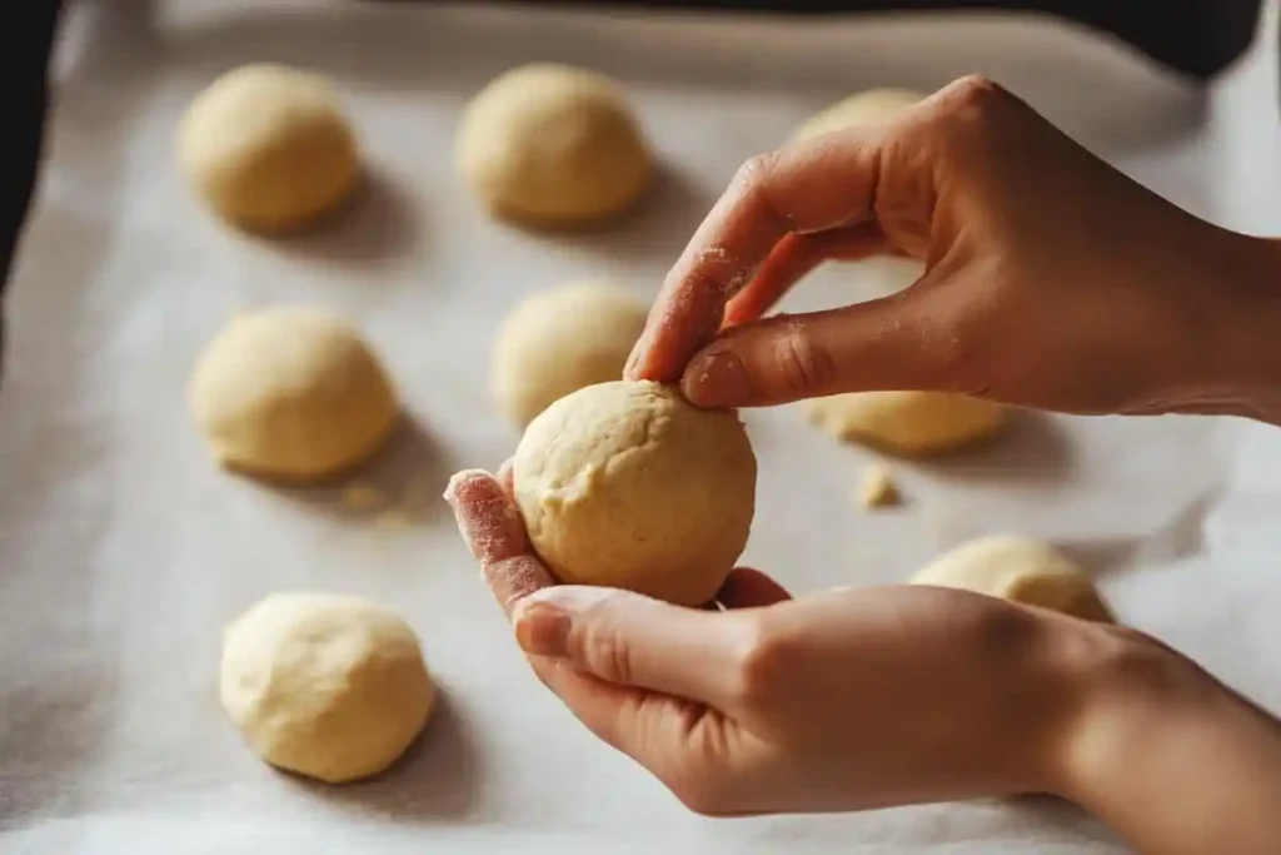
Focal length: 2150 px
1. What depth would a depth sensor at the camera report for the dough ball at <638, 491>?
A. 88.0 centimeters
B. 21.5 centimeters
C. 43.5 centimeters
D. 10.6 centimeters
C
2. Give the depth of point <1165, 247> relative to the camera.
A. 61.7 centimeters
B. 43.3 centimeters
B
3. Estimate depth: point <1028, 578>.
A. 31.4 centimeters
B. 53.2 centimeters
B
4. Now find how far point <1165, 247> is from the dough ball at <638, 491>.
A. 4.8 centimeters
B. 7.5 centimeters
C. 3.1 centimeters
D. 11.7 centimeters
D
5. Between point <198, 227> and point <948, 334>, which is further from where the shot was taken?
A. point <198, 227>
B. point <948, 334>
A
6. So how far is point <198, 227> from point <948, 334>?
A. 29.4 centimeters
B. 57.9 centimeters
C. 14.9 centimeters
A
